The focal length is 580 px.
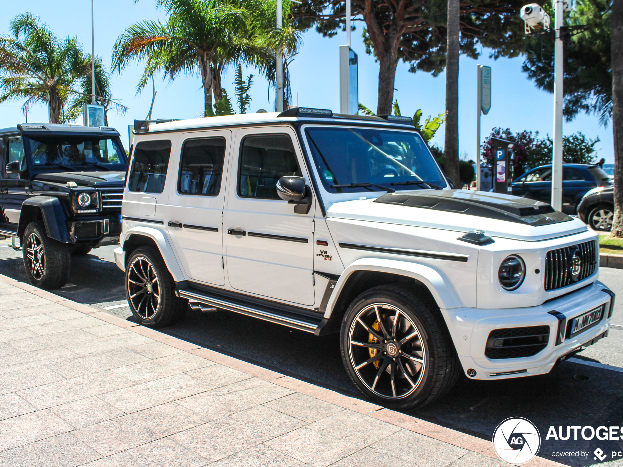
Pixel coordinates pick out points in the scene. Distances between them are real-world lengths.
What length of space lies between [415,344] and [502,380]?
3.97 feet

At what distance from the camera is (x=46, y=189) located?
7.96 meters

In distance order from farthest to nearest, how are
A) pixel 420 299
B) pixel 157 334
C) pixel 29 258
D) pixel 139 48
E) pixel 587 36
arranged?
1. pixel 587 36
2. pixel 139 48
3. pixel 29 258
4. pixel 157 334
5. pixel 420 299

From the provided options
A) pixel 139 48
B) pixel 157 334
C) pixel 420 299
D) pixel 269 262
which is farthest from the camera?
pixel 139 48

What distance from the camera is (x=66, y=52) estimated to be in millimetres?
28027

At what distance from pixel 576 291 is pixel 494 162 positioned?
58.8ft

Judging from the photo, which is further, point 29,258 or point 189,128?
point 29,258

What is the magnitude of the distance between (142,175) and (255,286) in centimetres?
208

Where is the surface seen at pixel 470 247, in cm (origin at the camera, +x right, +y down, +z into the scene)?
(94, 8, 345)

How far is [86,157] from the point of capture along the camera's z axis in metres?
9.09

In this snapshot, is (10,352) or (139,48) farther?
(139,48)

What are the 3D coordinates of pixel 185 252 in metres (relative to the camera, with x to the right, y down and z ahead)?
(-1.19, 0.18, 5.44)

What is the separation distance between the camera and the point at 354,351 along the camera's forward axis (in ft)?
13.2

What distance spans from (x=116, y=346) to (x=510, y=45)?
22551 mm

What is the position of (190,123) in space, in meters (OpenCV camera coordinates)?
(-1.15, -1.05, 5.50)

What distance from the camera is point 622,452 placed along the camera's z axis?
3.35 metres

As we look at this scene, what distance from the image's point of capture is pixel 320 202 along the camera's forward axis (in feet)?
13.9

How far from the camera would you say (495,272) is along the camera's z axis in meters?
3.38

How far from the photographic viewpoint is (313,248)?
169 inches

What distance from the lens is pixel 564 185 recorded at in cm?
1493

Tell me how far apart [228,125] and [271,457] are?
2.91 metres

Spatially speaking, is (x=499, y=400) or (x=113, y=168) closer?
(x=499, y=400)

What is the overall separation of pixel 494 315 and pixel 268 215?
76.8 inches
